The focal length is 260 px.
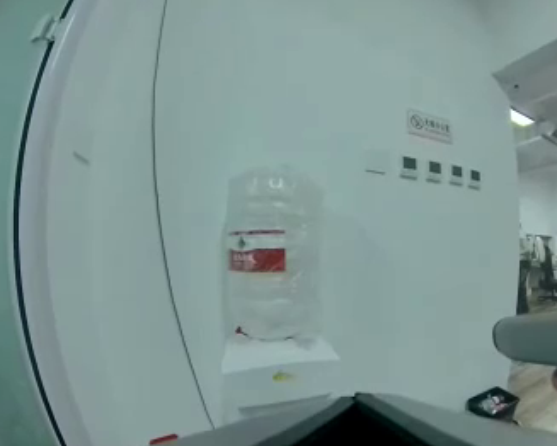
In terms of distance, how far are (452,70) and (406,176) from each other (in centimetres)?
71.7

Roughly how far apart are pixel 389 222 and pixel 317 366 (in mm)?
629

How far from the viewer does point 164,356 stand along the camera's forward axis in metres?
0.782

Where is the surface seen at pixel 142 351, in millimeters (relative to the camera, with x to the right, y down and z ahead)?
(-466, 394, 775)

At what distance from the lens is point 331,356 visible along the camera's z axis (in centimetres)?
60.3

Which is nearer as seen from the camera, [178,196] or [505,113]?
[178,196]

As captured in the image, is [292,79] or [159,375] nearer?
[159,375]

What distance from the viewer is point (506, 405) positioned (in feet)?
2.461

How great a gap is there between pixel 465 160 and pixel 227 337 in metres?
1.294

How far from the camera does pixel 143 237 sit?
81.4 centimetres

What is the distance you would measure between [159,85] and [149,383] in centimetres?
98.0

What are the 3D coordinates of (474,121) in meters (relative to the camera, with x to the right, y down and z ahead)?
(0.966, -0.579, 1.064)

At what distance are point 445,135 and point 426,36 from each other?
566 millimetres

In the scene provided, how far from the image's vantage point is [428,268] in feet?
3.126

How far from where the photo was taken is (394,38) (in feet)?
3.373

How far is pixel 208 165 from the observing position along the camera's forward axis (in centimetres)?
86.2

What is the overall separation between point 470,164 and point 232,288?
1209mm

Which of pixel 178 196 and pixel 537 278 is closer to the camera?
pixel 178 196

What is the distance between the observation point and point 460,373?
36.42 inches

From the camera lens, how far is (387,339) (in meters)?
0.899

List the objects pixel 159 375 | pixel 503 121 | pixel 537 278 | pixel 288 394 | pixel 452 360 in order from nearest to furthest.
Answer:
pixel 288 394
pixel 159 375
pixel 452 360
pixel 503 121
pixel 537 278

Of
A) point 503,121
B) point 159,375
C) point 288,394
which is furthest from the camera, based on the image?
point 503,121

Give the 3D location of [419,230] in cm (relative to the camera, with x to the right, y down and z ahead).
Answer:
(58.2, 1.8, 96.3)
